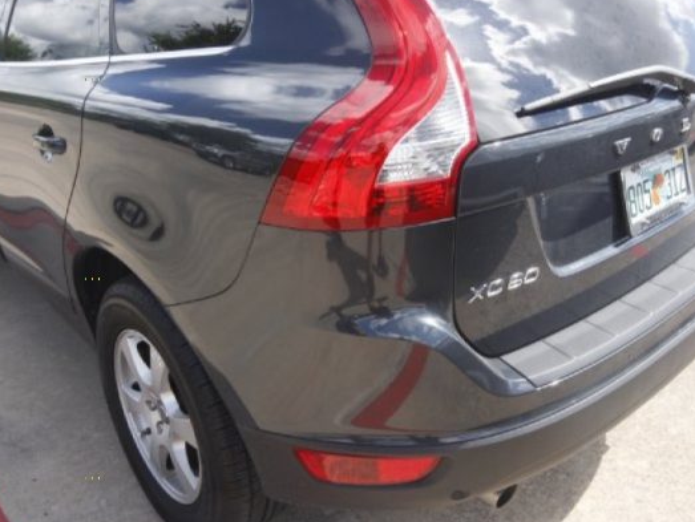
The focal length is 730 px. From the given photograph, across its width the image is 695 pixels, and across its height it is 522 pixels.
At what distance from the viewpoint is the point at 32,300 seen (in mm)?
3861

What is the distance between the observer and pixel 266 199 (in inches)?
61.4

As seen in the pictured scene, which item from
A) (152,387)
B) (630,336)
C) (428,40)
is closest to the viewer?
(428,40)

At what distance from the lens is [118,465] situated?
103 inches

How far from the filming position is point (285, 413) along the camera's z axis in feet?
5.52

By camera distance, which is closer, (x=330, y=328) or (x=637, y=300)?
(x=330, y=328)

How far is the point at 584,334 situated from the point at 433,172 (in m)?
0.64

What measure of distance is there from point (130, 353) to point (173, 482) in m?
0.42

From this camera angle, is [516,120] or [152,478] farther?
[152,478]

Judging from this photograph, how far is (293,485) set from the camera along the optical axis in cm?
176

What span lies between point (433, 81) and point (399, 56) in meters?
0.09

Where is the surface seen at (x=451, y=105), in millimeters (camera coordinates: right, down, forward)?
(213, -320, 1476)

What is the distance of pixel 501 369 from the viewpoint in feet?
5.34

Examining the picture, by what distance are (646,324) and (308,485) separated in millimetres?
942

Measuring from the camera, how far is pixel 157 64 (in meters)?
1.97

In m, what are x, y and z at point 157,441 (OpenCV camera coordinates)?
(-0.58, 0.55, 2.26)

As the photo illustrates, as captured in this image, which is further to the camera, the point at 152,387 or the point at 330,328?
the point at 152,387

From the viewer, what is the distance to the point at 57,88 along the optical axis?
230cm

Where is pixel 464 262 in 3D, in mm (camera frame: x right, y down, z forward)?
(247, 2, 1537)

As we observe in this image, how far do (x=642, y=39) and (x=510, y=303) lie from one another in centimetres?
88

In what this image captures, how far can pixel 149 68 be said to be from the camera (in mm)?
1980

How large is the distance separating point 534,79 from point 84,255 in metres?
1.53

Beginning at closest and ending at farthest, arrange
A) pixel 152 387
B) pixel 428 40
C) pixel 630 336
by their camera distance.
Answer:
pixel 428 40
pixel 630 336
pixel 152 387
